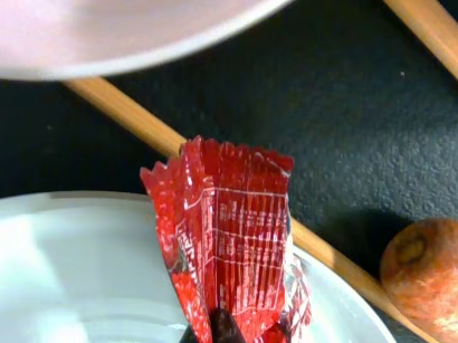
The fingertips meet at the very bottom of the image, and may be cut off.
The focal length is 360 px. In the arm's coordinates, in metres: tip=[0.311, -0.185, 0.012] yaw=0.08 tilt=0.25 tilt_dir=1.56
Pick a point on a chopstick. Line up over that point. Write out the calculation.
Chopstick: pixel (97, 91)
Going straight down, the gripper lands at: (212, 301)
Gap right in the picture ~ -0.031 m
Gap up in the picture ~ 0.062 m
Picture right, in the arm's axes = (cos(yaw), sin(yaw)) = (cos(0.08), sin(0.08)) = (0.997, 0.080)
Picture up, in the arm's axes = (-sin(yaw), cos(yaw)) = (-0.080, 0.997)
Move = gap right * picture right + gap up * picture up = -0.031 * (0.997, 0.080) + 0.062 * (-0.080, 0.997) = (-0.036, 0.059) m
New position = tip + move = (0.311, -0.185) + (-0.036, 0.059) = (0.275, -0.126) m
Distance to move = sqrt((-0.036)**2 + 0.059**2) = 0.069 m
Lined up before moving (within 0.02 m)? 0.069 >= 0.02, so no
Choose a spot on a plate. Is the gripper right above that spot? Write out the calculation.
Plate: pixel (26, 277)
Going straight down, the gripper lands at: (212, 301)
Gap right in the picture ~ -0.053 m
Gap up in the picture ~ 0.009 m
Picture right, in the arm's axes = (cos(yaw), sin(yaw)) = (cos(0.08), sin(0.08)) = (0.997, 0.080)
Picture up, in the arm's axes = (-sin(yaw), cos(yaw)) = (-0.080, 0.997)
Move = gap right * picture right + gap up * picture up = -0.053 * (0.997, 0.080) + 0.009 * (-0.080, 0.997) = (-0.054, 0.005) m
New position = tip + move = (0.311, -0.185) + (-0.054, 0.005) = (0.257, -0.180) m
Distance to move = sqrt((-0.054)**2 + 0.005**2) = 0.054 m
Lined up (within 0.02 m)? 0.054 >= 0.02, so no
